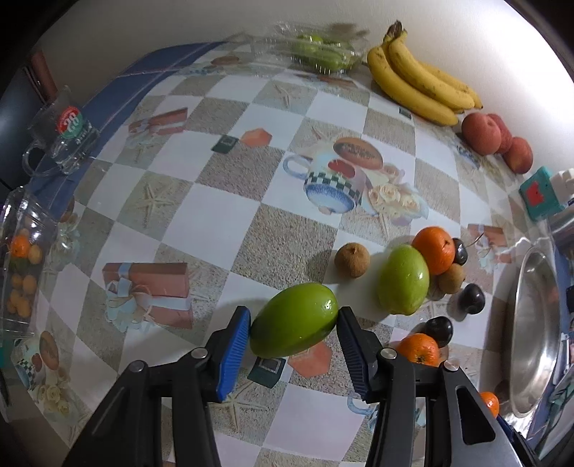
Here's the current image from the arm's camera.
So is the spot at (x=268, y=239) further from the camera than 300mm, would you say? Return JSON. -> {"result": false}
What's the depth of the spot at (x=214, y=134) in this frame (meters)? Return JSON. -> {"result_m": 0.199}
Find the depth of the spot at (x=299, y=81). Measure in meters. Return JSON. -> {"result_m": 0.236}
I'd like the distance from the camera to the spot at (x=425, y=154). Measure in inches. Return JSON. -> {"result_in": 8.3}
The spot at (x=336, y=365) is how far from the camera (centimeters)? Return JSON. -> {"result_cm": 14.3}
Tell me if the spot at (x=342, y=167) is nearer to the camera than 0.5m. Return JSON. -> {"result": true}
